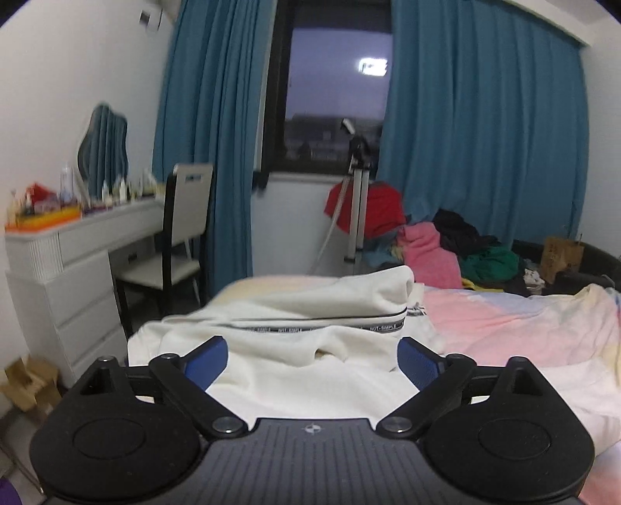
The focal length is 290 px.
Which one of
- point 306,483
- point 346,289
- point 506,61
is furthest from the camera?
point 506,61

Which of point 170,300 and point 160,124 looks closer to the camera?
point 170,300

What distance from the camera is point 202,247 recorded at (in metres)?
1.566

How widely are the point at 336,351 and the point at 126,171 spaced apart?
1.708m

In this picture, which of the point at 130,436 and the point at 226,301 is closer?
the point at 130,436

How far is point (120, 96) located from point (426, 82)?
71.38 inches

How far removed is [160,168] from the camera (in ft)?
5.673

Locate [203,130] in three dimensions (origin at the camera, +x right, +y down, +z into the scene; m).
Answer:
(-0.702, -0.916, 1.641)

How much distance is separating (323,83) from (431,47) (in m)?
0.754

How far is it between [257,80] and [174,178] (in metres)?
0.904

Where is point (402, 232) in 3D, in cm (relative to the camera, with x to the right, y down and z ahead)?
(48.6, -21.6, 151.8)

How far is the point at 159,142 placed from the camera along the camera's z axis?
1652 mm

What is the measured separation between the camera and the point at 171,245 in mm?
1239

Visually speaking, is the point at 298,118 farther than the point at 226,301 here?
Yes

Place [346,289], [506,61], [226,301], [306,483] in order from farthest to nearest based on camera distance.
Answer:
[506,61]
[226,301]
[346,289]
[306,483]

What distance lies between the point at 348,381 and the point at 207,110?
6.040ft

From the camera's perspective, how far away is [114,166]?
1335 millimetres

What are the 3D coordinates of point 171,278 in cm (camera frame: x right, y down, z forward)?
(-72.4, 3.2, 138.4)

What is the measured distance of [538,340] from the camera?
0.527 m

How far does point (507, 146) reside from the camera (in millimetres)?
1424

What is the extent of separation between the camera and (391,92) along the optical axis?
1.404 m

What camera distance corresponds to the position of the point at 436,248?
1436 millimetres

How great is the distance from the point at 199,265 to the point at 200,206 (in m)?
0.365
